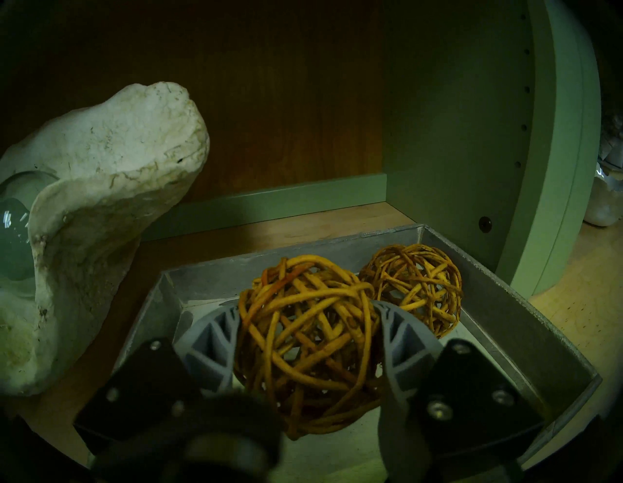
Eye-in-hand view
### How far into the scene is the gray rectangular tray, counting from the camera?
The depth at the gray rectangular tray is 22.5cm.

